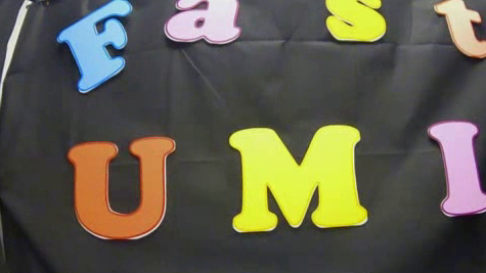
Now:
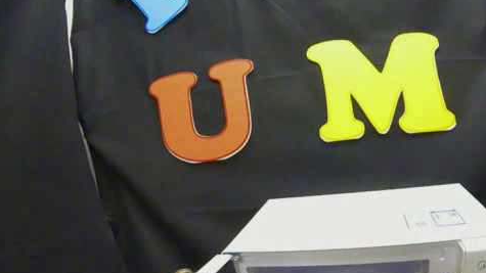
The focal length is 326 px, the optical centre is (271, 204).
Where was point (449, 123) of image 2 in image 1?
[361, 218]
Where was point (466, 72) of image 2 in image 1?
[383, 166]
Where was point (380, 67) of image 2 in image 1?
[299, 160]
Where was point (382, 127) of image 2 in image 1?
[294, 220]
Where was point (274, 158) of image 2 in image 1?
[185, 244]
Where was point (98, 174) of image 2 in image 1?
[6, 233]
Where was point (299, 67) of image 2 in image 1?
[220, 153]
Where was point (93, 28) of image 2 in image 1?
[28, 74]
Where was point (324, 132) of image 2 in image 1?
[237, 222]
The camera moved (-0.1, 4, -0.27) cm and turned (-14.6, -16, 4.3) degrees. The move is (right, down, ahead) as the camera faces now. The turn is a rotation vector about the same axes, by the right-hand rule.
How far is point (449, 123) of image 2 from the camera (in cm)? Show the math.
Match in image 1: (361, 218)
Lens distortion: too large to triangulate
Depth by eye ≈ 69.4 cm
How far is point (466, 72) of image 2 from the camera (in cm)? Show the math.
Match in image 1: (383, 166)
Lens distortion: too large to triangulate
Depth by eye ≈ 64.7 cm
